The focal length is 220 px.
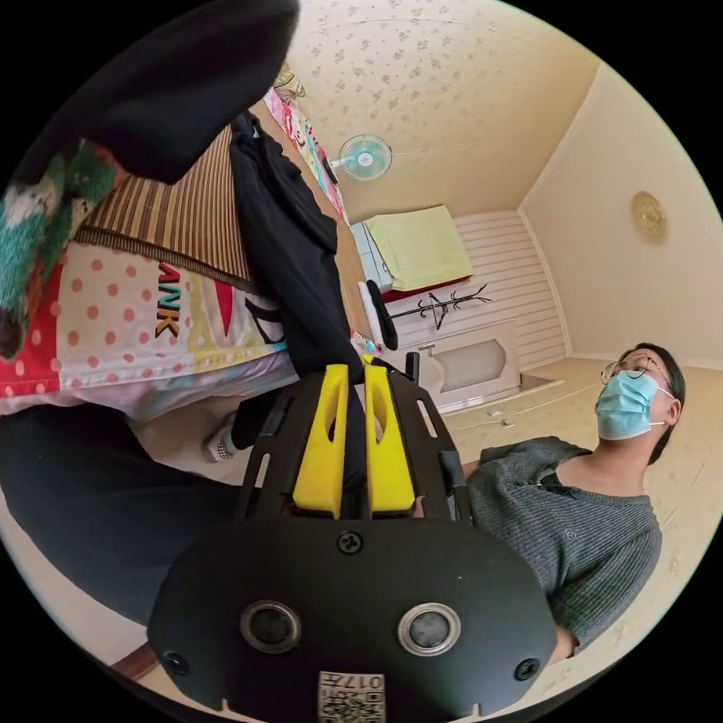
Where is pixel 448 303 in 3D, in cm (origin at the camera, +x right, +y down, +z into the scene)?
(105.3, -69.9, 252.2)

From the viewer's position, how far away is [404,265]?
7.560ft

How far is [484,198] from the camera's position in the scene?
2.158 m

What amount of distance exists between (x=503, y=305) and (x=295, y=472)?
316.7 centimetres

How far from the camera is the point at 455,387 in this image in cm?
261.6

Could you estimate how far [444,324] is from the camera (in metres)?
2.619

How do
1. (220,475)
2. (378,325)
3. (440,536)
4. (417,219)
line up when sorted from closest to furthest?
(440,536)
(220,475)
(378,325)
(417,219)

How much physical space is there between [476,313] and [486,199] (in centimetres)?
155.2

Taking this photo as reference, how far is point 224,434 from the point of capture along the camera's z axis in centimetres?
72.6

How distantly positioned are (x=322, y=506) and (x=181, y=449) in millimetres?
891

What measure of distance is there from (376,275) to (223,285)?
2285 millimetres

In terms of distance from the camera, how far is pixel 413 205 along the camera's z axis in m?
2.239

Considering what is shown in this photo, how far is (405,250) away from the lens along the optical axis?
2.289 metres

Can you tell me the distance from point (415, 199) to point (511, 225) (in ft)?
4.968

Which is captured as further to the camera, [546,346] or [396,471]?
[546,346]

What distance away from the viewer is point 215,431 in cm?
77.0

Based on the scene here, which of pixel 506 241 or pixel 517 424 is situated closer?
pixel 517 424

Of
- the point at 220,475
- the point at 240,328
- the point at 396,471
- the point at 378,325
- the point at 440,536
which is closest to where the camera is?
the point at 440,536

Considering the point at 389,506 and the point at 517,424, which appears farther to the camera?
the point at 517,424

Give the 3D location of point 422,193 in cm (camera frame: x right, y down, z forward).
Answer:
(67.9, -188.7, 203.4)

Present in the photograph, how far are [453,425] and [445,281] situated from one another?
1.624 metres

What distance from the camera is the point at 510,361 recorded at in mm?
2508

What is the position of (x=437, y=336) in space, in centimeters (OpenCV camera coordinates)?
(94.0, -30.7, 263.6)
